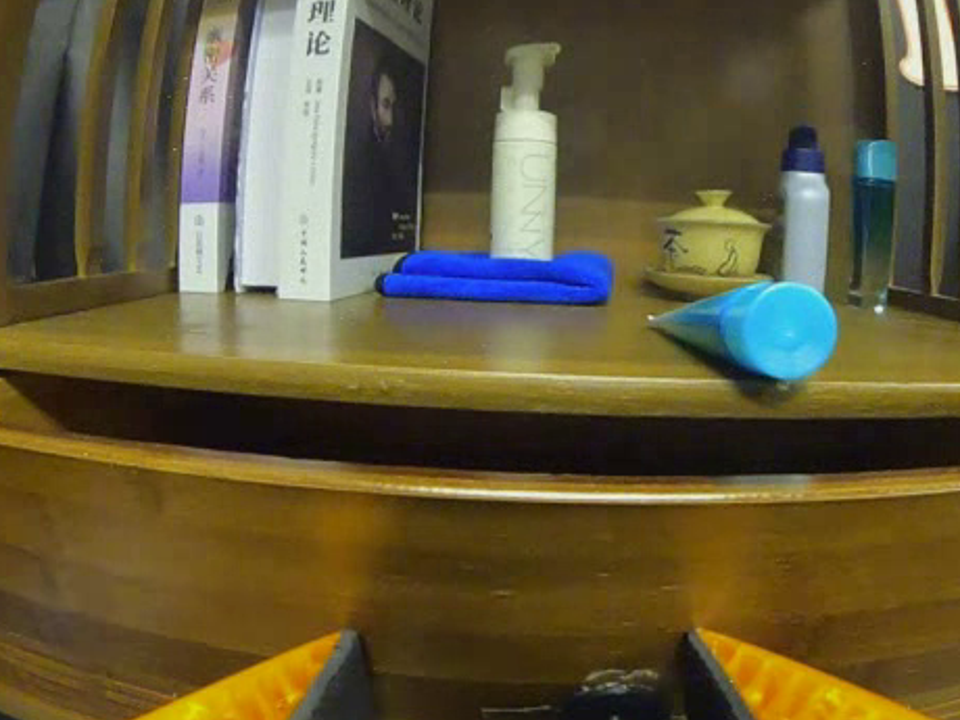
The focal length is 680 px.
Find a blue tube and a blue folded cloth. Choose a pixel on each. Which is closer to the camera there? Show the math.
Blue tube: at (754, 326), depth: about 19.6 cm
Blue folded cloth: at (497, 278), depth: about 40.0 cm
Compare the depths: 19.6 < 40.0
Closer to the camera: blue tube
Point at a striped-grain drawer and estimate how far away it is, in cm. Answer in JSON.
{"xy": [508, 558], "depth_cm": 13.1}
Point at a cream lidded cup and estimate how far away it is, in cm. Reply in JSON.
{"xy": [710, 234], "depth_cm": 42.3}
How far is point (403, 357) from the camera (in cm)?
22.3
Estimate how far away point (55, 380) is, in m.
0.231
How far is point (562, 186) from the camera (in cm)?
54.5
